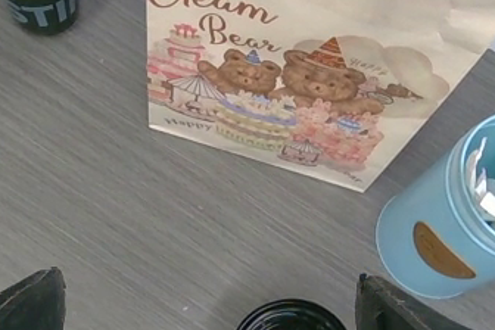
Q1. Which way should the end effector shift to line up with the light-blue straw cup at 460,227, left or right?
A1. Right

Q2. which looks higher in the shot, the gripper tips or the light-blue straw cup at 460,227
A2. The light-blue straw cup at 460,227

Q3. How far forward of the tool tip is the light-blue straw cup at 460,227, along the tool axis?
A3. 16.7 centimetres

